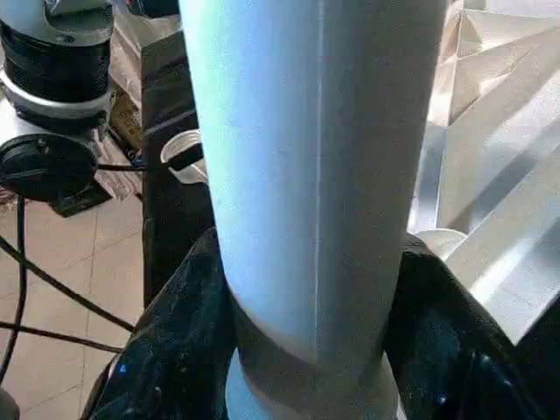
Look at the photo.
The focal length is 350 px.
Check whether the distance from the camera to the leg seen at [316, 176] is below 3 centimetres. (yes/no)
No.
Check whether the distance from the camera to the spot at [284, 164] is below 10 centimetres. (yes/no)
Yes.
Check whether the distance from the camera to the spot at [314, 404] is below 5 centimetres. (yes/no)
No.
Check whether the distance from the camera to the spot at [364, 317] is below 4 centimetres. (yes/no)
No.
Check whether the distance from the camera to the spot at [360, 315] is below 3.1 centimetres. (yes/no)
No.
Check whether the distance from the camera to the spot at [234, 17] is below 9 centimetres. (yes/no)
Yes.
